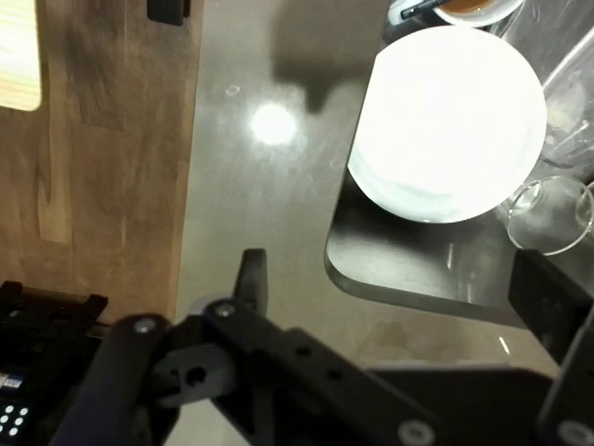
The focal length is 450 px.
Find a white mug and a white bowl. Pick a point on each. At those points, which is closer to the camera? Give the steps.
White mug: at (476, 19), depth ≈ 34.0 cm
White bowl: at (451, 127), depth ≈ 39.4 cm
Depths: 34.0 < 39.4
Answer: white mug
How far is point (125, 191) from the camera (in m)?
1.27
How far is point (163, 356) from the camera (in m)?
0.10
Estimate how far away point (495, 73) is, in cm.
36.1
